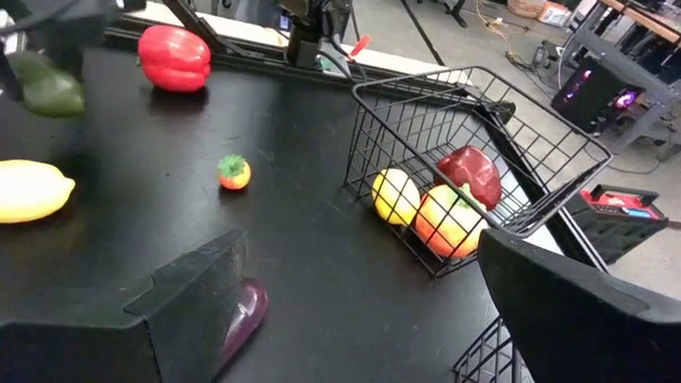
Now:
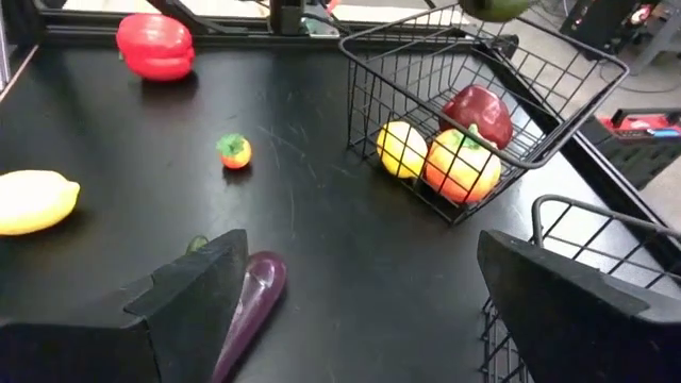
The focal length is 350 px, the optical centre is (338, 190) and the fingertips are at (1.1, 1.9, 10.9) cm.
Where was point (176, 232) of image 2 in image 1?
[164, 245]
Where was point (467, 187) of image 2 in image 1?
[454, 245]
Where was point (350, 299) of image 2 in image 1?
[326, 338]
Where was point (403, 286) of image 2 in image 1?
[379, 333]
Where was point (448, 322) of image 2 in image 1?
[418, 376]
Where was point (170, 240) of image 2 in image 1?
[158, 253]
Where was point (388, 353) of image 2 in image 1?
out of view
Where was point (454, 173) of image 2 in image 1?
[444, 229]
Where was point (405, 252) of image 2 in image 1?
[386, 298]
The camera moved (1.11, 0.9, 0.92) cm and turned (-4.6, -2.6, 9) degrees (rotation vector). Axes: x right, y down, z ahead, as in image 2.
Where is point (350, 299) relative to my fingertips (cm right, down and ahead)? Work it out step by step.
Same point in image 1: (326, 338)
Lens distortion: small
Without the rotation = (326, 338) rotated by (4.6, 2.6, -9) degrees = (362, 305)
Disparity in x = 362 - 350 = 12 px
Pixels from centre = 362 - 338 = 24 px
Depth = (focal length × move right - pixels from centre × move ahead) / disparity = (350 × 1.11 - 24 × 0.92) / 12 = (388.5 - 22.08) / 12 = 366.42 / 12 = 30.5 cm
Right of the camera = (x - centre x) × depth / focal length = (350 - 338) × 30.5 / 350 = 1.0 cm
Down from the camera = (y - centre y) × depth / focal length = (299 - 190) × 30.5 / 350 = 9.5 cm
From the fingertips = (right, down, depth) - fingertips = (1.0, 9.5, 30.5) - (1.1, 1.9, 10.9) = (-0.1, 7.6, 19.6) cm
Between the fingers? no
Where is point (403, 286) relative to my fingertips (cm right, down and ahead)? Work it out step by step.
Same point in image 1: (379, 333)
Lens distortion: small
Without the rotation = (379, 333) rotated by (4.6, 2.6, -9) degrees = (413, 293)
Disparity in x = 413 - 403 = 10 px
Pixels from centre = 413 - 338 = 75 px
Depth = (focal length × move right - pixels from centre × move ahead) / disparity = (350 × 1.11 - 75 × 0.92) / 10 = (388.5 - 69) / 10 = 319.5 / 10 = 31.9 cm
Right of the camera = (x - centre x) × depth / focal length = (403 - 338) × 31.9 / 350 = 5.9 cm
Down from the camera = (y - centre y) × depth / focal length = (286 - 190) × 31.9 / 350 = 8.7 cm
From the fingertips = (right, down, depth) - fingertips = (5.9, 8.7, 31.9) - (1.1, 1.9, 10.9) = (4.8, 6.8, 21.0) cm
Between the fingers? no
